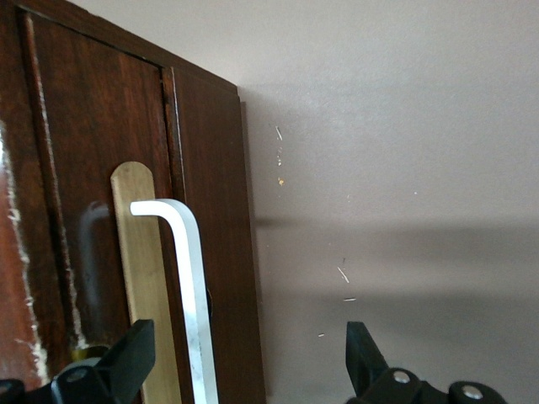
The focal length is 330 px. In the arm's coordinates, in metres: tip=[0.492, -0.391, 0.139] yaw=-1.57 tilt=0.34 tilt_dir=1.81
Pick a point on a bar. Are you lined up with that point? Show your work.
Bar: pixel (192, 286)
Going straight down, the gripper lands at: (313, 246)
Offset right in the image ≈ -0.028 m
Offset up in the image ≈ 0.022 m, ignoring height (the point only appears below the landing spot because of the viewpoint)
Image right, in the arm's axes = (cos(yaw), sin(yaw)) = (cos(-1.57), sin(-1.57)) = (0.001, -1.000)
Image up, in the arm's axes = (-sin(yaw), cos(yaw)) = (1.000, 0.001)
Move = offset right × image right + offset up × image up = -0.028 × (0.001, -1.000) + 0.022 × (1.000, 0.001) = (0.022, 0.028) m
New position = tip + move = (0.492, -0.391) + (0.022, 0.028) = (0.514, -0.363) m
Length of the move = √(0.022² + 0.028²) = 0.036 m
Lined up (within 0.02 m)? 0.036 ≥ 0.02, so no
